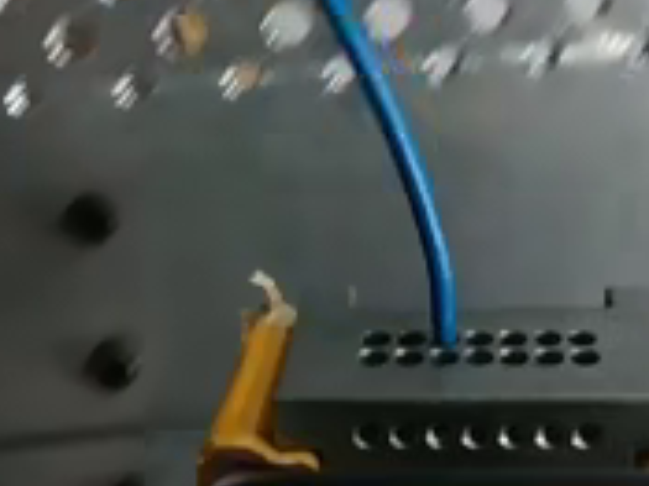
point 647,424 distance from lens: 106 mm
point 120,294 distance from viewpoint: 228 mm
depth to point 365,380: 111 mm
